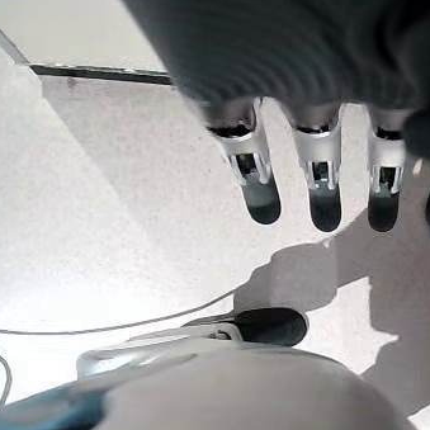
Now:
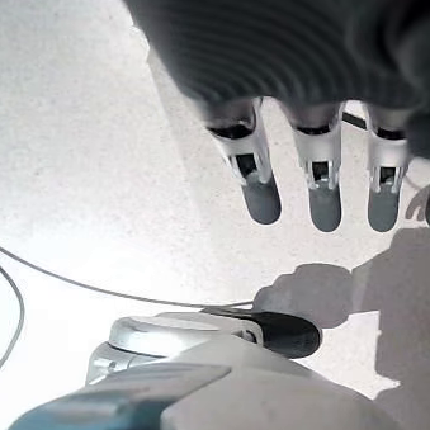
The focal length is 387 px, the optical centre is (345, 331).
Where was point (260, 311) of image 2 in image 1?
[240, 312]
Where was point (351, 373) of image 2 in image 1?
[347, 345]
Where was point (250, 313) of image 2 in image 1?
[230, 317]
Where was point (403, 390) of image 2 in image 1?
[402, 346]
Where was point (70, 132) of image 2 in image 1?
out of view
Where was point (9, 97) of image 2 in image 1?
out of view
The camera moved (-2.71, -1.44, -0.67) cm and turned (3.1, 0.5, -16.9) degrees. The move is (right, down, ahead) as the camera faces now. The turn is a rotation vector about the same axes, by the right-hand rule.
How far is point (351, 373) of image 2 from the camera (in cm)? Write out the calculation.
Match in image 1: (347, 345)
Lens distortion: small
Without the rotation = (347, 345) rotated by (-3.1, -0.5, 16.9) degrees = (336, 365)
Parallax in x = 336 - 351 = -15 px
Pixels from centre = 336 - 345 = -9 px
Depth = (focal length * move right - pixels from centre * move ahead) / parallax = (387 * (-2.71) - (-9) * (-0.67)) / (-15) = (-1048.77 - 6.03) / (-15) = -1054.8 / (-15) = 70.3 cm
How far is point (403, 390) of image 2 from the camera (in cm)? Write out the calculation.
Match in image 1: (402, 346)
Lens distortion: small
Without the rotation = (402, 346) rotated by (-3.1, -0.5, 16.9) degrees = (389, 382)
Parallax in x = 389 - 403 = -14 px
Pixels from centre = 389 - 345 = 44 px
Depth = (focal length * move right - pixels from centre * move ahead) / parallax = (387 * (-2.71) - 44 * (-0.67)) / (-14) = (-1048.77 - (-29.48)) / (-14) = -1019.29 / (-14) = 72.8 cm
